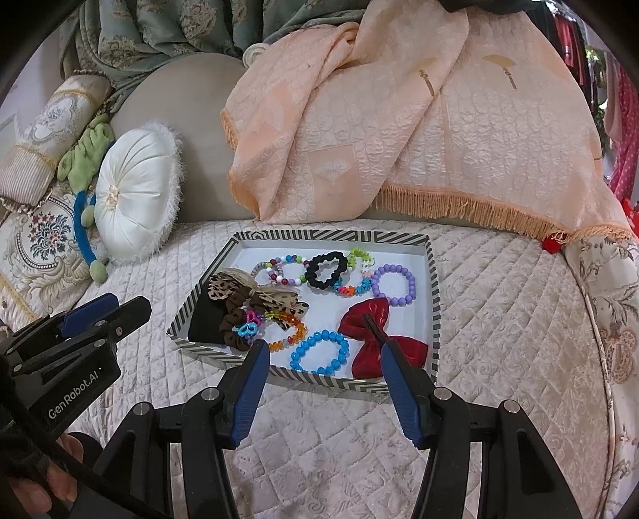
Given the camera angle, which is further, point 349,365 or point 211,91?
point 211,91

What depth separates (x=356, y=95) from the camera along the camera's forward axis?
32.9 centimetres

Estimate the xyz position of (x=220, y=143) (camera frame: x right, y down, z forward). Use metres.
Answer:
(-0.232, -0.322, 0.467)

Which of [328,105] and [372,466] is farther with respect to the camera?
[328,105]

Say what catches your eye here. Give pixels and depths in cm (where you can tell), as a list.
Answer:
- black scrunchie (326,269)
- red bow (371,335): 25.8 cm
- purple bracelet (393,284)
- orange bracelet (293,333)
- blue bead bracelet (319,351)
- brown scrunchie (234,321): 28.3 cm

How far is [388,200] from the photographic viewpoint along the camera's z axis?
1.321 ft

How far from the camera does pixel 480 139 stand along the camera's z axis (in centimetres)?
28.5

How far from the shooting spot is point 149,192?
16.99 inches

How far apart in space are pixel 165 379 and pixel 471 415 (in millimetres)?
343

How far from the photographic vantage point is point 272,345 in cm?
28.2

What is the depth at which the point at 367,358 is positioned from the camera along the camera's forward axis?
0.788 feet

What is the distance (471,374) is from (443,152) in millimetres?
323

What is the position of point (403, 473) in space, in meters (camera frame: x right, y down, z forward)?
(0.073, 0.170, 0.164)

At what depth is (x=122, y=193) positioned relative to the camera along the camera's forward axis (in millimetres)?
434

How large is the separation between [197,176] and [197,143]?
92mm

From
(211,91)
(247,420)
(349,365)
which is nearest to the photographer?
(247,420)

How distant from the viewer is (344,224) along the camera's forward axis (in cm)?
45.5

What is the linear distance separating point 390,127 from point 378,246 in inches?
7.56
